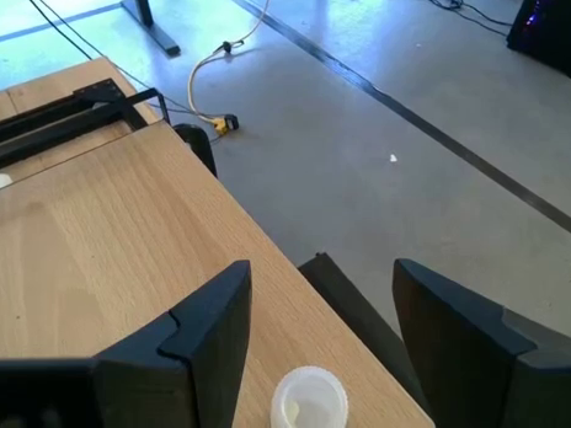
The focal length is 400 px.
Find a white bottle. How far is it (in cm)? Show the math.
Pixel: (305, 396)
Endpoints: (273, 396), (347, 396)
Apparent size = 347 - 273 = 74 px
Real size ≈ 3.1 cm
Depth = focal length · real size / apparent size = 400 · 3.1 / 74 = 16.8 cm
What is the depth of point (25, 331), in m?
0.241
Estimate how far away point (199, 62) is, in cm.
226.7
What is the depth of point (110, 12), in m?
2.635
